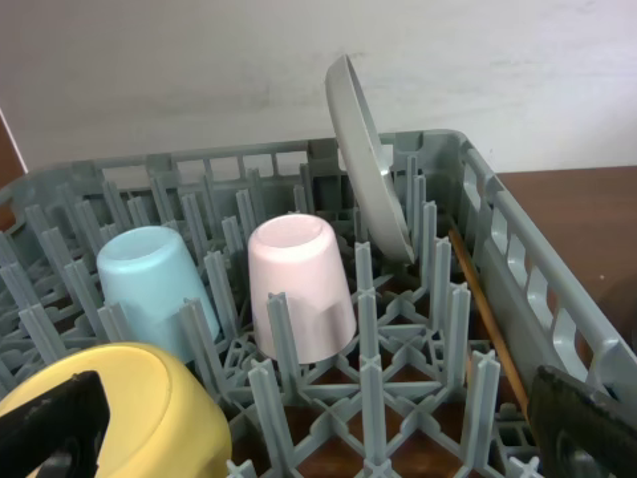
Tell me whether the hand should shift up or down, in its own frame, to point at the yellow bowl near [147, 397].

Down.

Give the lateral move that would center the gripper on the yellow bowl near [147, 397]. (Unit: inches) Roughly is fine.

3 inches left.

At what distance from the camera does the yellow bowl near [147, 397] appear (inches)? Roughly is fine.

Roughly 8 inches.

